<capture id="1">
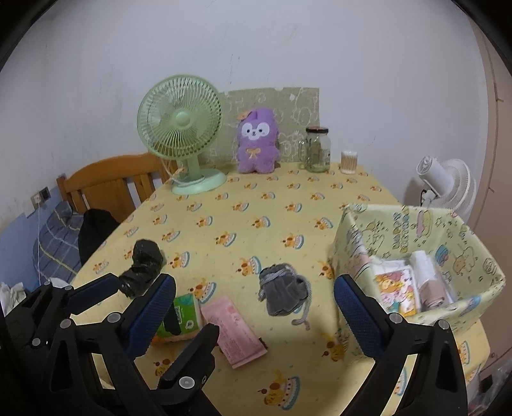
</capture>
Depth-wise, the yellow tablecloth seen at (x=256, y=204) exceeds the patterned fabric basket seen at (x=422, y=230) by 9.6 in.
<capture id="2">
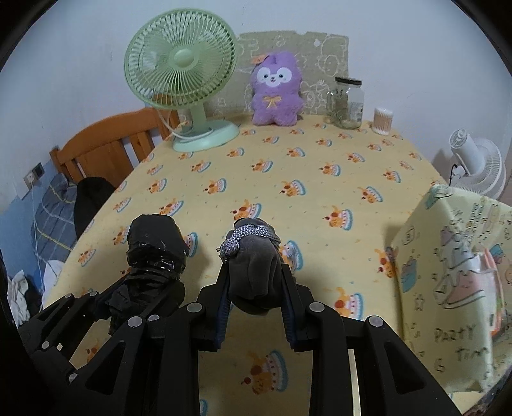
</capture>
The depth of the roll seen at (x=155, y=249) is 5.1 in.
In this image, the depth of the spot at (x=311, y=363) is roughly 4.9 in.
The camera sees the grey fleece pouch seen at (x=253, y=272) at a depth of 3.8 in.
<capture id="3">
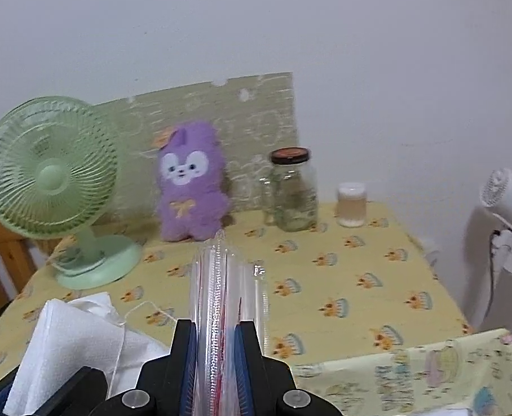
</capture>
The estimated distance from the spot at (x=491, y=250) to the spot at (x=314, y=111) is 19.3 in.
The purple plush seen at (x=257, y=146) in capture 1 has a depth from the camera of 22.9 in.
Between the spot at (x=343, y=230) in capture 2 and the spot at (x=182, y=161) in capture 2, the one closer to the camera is the spot at (x=343, y=230) in capture 2.
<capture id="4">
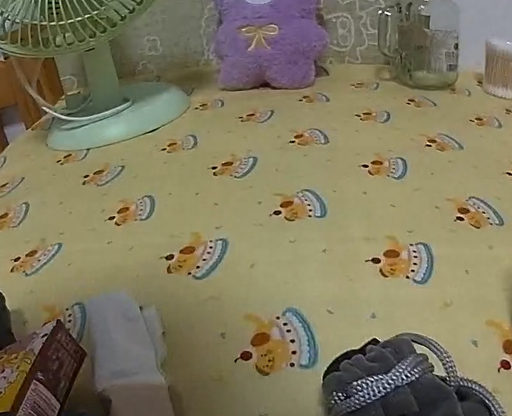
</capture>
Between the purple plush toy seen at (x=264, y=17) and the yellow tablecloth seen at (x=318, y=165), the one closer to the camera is the yellow tablecloth.
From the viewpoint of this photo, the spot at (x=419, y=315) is 7.8 in away.
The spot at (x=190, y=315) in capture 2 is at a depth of 2.8 in.
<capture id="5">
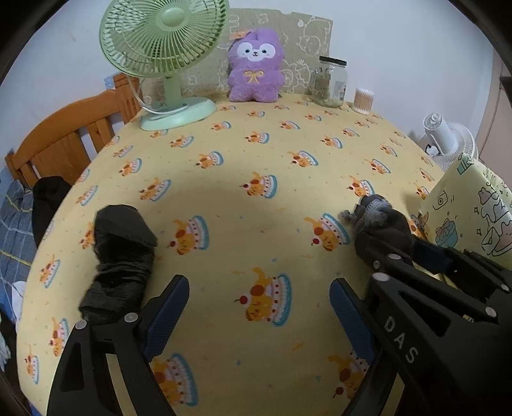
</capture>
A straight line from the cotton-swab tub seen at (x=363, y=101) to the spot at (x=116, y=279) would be 24.4 in long.
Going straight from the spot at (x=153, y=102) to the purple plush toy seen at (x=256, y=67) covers 13.1 in.
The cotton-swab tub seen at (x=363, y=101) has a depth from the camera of 16.2 in.
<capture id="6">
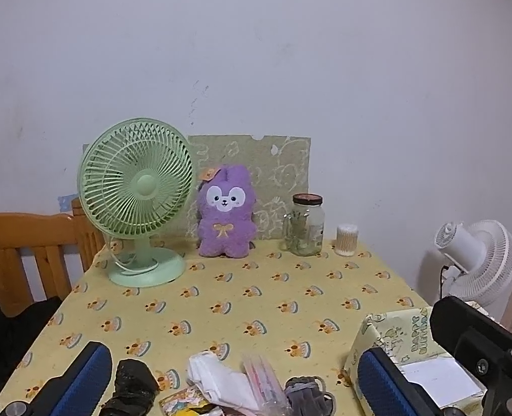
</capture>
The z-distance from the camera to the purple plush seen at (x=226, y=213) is 28.2 in.
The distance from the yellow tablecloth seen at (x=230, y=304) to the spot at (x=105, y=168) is 12.6 in.
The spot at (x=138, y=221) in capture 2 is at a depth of 5.4 in.
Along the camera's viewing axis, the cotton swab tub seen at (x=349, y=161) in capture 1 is 22.0 in out.
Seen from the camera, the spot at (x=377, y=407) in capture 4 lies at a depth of 4.8 in.
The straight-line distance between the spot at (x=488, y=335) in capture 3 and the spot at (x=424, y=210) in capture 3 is 23.1 in.
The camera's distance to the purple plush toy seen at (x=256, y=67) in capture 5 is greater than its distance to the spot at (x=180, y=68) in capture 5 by 4.5 in.
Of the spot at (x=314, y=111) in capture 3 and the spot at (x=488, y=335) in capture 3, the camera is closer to the spot at (x=488, y=335) in capture 3.
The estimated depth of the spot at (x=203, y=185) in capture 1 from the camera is 21.5 in.
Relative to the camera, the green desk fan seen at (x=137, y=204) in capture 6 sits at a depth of 19.6 in.
